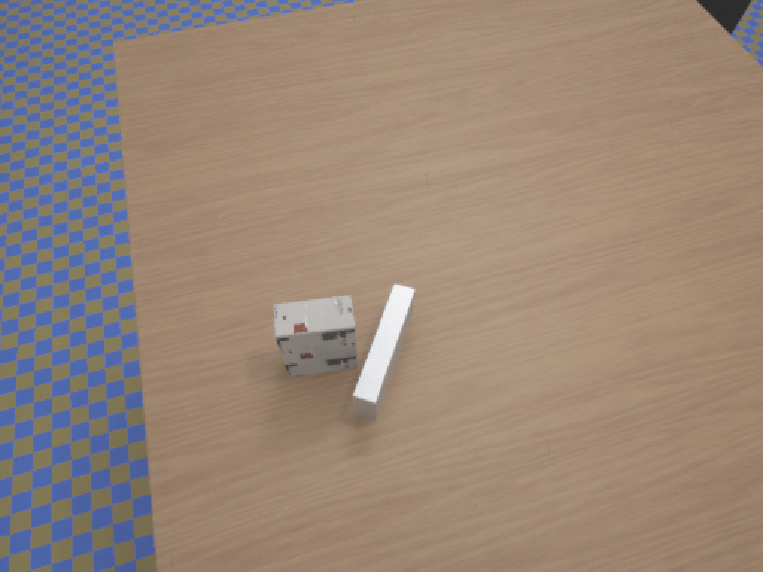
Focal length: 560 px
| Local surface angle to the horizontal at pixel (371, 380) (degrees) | 0° |
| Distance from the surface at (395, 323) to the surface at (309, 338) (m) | 0.095m |
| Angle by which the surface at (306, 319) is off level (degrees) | 0° |
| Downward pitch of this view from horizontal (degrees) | 59° |
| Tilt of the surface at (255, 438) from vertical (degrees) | 90° |
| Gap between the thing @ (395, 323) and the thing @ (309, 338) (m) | 0.014m |
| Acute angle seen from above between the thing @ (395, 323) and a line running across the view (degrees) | 72° |
